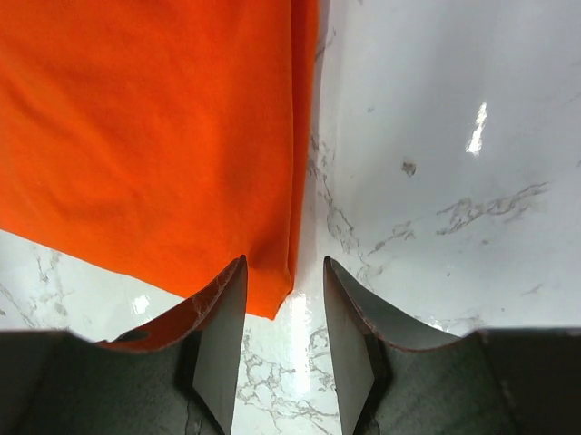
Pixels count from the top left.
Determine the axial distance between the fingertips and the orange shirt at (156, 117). 5.5 cm
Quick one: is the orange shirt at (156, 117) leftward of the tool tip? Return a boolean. true
